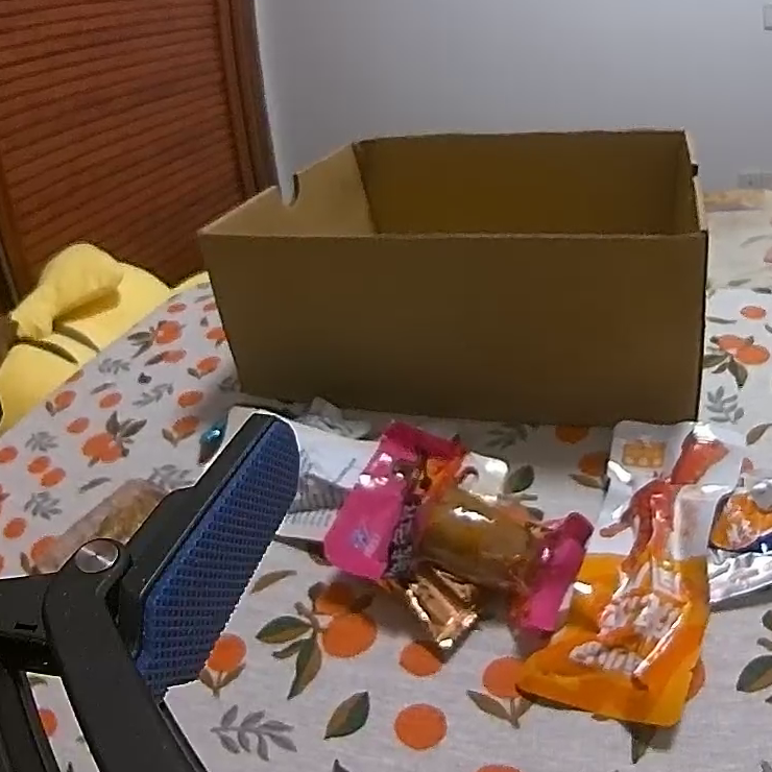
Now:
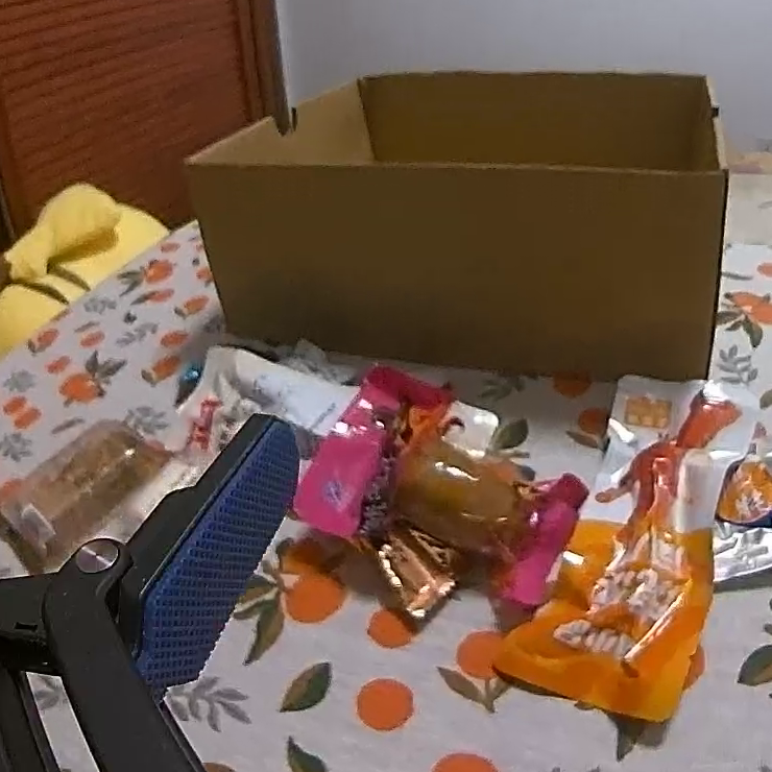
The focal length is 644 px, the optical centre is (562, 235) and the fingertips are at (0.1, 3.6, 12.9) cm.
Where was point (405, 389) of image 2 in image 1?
[420, 443]
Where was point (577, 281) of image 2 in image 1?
[572, 337]
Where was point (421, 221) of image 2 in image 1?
[426, 287]
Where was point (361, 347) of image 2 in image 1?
[373, 403]
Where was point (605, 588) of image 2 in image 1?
[613, 613]
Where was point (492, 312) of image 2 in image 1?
[495, 368]
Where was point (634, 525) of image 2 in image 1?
[636, 556]
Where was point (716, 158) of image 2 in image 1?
[696, 213]
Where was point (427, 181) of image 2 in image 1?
[429, 251]
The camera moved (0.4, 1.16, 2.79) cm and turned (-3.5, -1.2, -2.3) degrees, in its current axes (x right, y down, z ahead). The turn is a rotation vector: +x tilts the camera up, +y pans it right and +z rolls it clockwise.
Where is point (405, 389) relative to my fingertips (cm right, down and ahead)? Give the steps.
In image 1: (420, 443)
Lens distortion: small
Without the rotation = (420, 443) rotated by (3.5, 1.2, 2.3) degrees = (429, 394)
Shift in x = 429 - 405 = 24 px
Pixels from centre = 429 - 562 = -133 px
Depth = (focal length * move right - pixels from centre * move ahead) / shift = (644 * 0.4 - (-133) * 2.79) / 24 = (257.6 - (-371.07)) / 24 = 628.67 / 24 = 26.2 cm
Right of the camera ≈ -6.7 cm
Down from the camera ≈ 6.5 cm
Offset = (right, down, depth) - fingertips = (-6.7, 6.5, 26.2) - (0.1, 3.6, 12.9) = (-6.8, 2.9, 13.3) cm
If I closed now, would that point be between the fingertips? no
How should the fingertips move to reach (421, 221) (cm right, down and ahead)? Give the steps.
In image 1: (426, 287)
Lens distortion: too large to triangulate
Estimated depth ≈ 31.4 cm
Right of the camera = (x - centre x) * depth / focal length = (421 - 562) * 31.4 / 644 = -6.9 cm
Down from the camera = (y - centre y) * depth / focal length = (221 - 235) * 31.4 / 644 = -0.7 cm
Offset = (right, down, depth) - fingertips = (-6.9, -0.7, 31.4) - (0.1, 3.6, 12.9) = (-7.0, -4.3, 18.5) cm
If I closed now, would that point be between the fingertips? no
